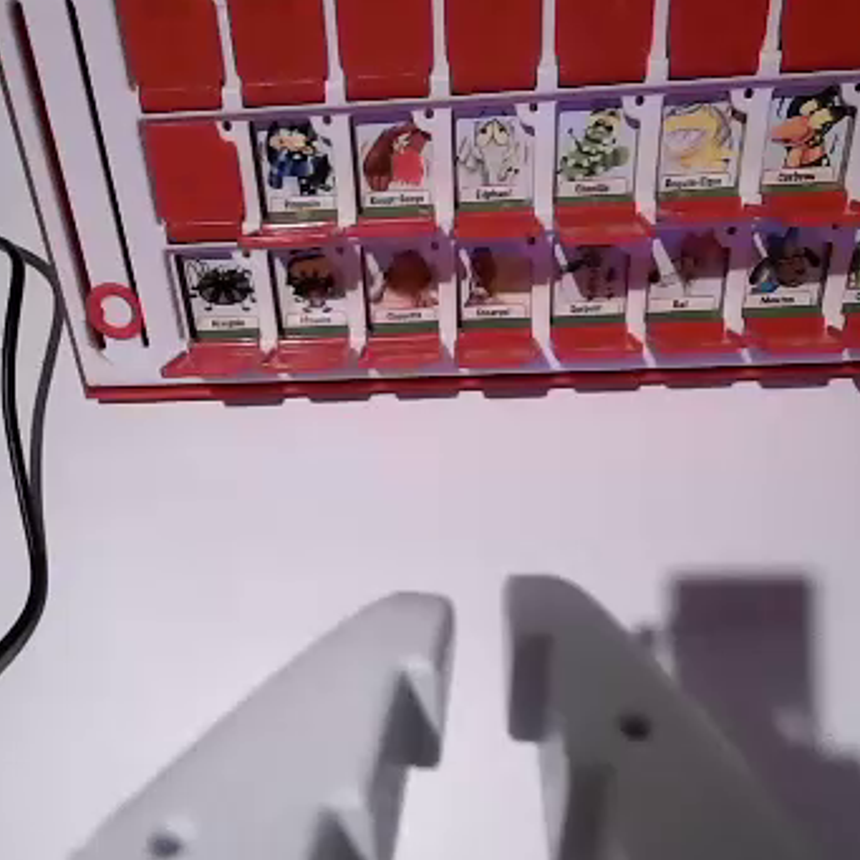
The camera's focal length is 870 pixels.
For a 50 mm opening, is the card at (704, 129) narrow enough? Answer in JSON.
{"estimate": true}
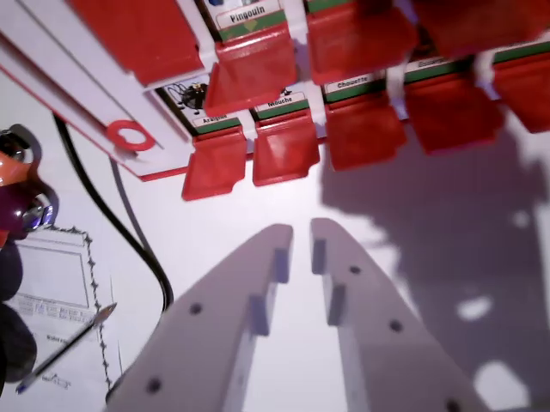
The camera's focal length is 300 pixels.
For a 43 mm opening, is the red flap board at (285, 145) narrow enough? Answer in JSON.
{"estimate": true}
